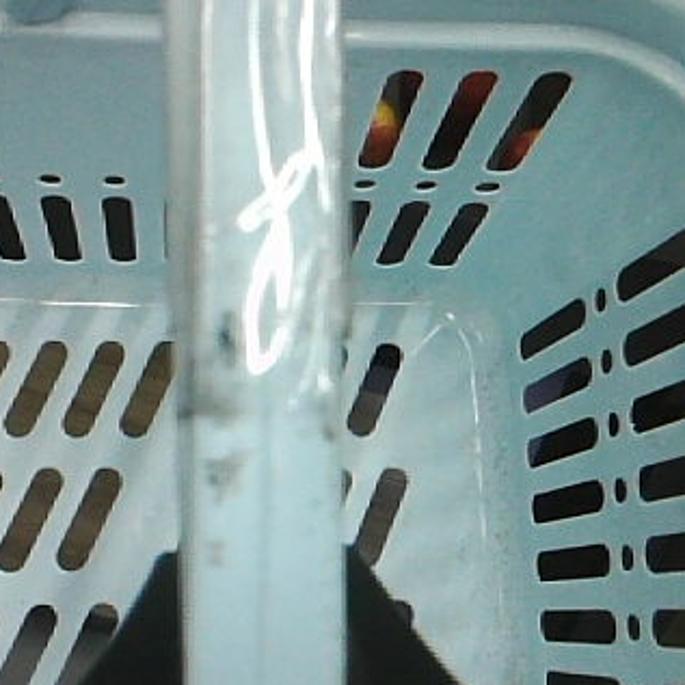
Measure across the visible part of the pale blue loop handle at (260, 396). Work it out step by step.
Actual size ~ 1.3 cm
Edges: (178, 399), (340, 395)
Size in pixels = sqrt((340 - 178)**2 + (399 - 395)**2) = 162 px
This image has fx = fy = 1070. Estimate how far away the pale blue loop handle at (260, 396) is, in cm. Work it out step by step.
Distance = focal length * actual size / size in pixels = 1070 * 1.3 / 162 = 8.6 cm
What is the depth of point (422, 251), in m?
0.322
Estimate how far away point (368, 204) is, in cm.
30.4
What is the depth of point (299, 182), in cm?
9.0
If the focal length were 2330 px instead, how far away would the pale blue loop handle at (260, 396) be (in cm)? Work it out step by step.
Distance = focal length * actual size / size in pixels = 2330 * 1.3 / 162 = 18.7 cm
